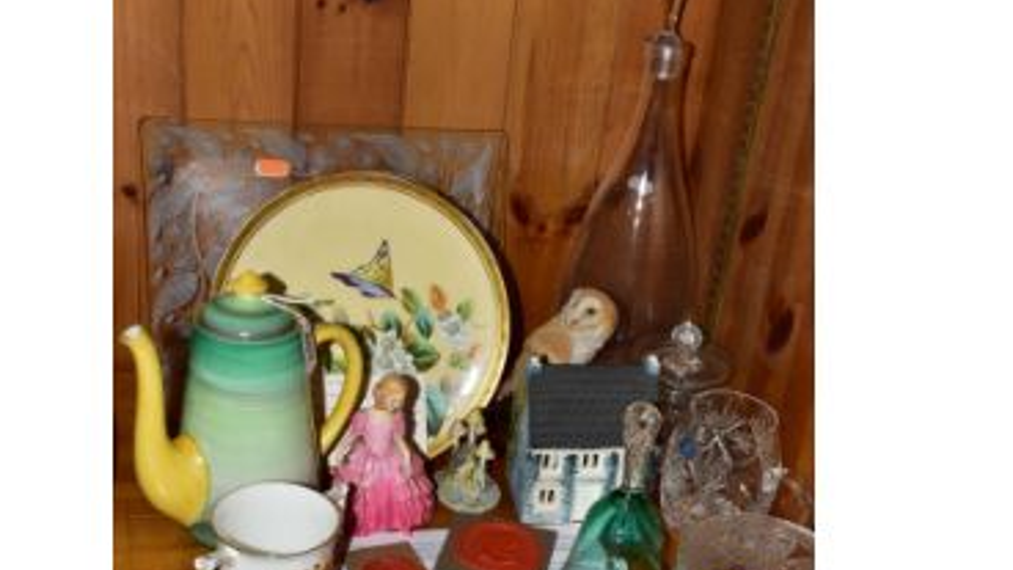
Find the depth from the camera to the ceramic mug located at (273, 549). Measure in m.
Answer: 1.34 metres
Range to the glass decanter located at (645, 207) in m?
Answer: 1.53 metres
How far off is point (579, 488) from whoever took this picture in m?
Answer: 1.47 metres
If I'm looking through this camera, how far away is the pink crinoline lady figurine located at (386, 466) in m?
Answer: 1.43 metres
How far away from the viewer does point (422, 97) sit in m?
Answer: 1.53 metres
